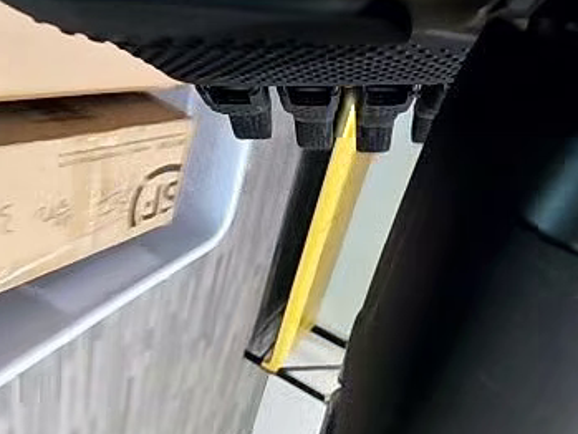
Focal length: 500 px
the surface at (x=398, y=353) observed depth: 2.5 inches
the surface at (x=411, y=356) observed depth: 2.4 inches
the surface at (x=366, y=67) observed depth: 3.5 inches
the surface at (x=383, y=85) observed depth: 4.3 inches
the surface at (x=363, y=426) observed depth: 2.7 inches
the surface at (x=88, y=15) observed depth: 2.5 inches
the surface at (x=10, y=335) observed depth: 18.4 inches
